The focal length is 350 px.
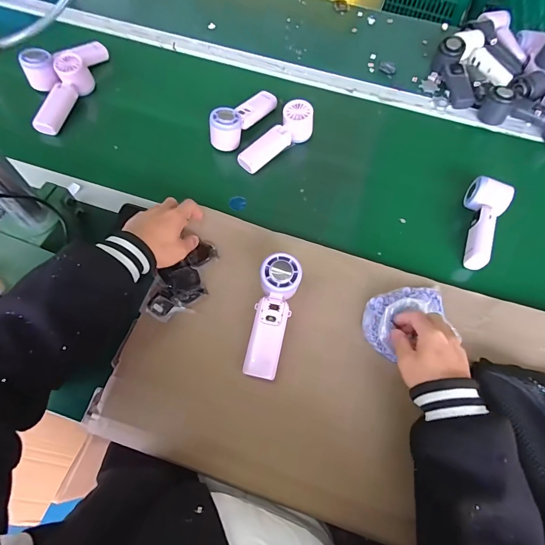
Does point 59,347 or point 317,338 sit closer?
point 59,347

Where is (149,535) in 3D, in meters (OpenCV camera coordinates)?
(-0.091, 0.194, 0.257)

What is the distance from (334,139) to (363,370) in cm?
43.6

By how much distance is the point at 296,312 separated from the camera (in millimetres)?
555

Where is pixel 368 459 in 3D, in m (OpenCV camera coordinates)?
(0.128, 0.251, 0.467)

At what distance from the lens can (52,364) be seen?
334mm

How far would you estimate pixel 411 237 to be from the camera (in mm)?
587

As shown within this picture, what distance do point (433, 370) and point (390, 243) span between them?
24.9 cm

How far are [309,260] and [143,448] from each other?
35.0 centimetres

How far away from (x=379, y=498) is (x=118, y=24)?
3.347 ft

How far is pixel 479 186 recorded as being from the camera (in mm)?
578

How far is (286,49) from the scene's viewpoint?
792 millimetres

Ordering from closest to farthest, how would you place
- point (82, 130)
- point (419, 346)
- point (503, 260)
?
point (419, 346)
point (82, 130)
point (503, 260)

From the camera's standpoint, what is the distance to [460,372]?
385mm

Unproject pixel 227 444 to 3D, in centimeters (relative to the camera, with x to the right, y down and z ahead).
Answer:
(-6.3, 24.5, 49.5)

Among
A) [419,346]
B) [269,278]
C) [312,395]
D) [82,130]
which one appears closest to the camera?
[419,346]

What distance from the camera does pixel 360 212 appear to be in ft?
1.980

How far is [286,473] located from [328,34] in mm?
912

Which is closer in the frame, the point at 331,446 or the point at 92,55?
the point at 331,446

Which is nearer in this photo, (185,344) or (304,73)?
(185,344)

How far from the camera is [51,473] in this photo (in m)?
0.633

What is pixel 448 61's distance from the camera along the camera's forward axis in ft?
2.422

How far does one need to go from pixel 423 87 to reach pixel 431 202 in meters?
0.285
